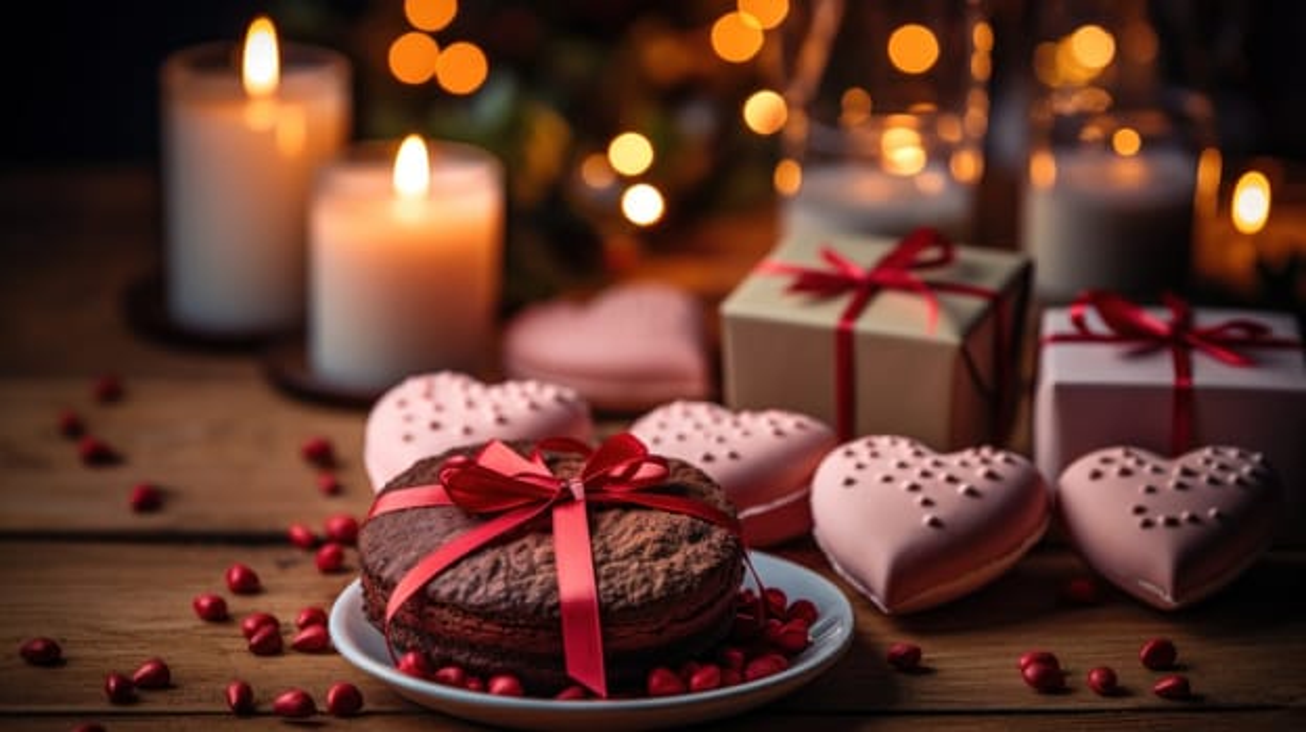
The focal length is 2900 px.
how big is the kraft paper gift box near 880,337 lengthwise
101 mm
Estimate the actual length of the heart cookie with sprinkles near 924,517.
74 mm
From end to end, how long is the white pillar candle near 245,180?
115 mm
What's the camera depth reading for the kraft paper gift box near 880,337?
974 mm
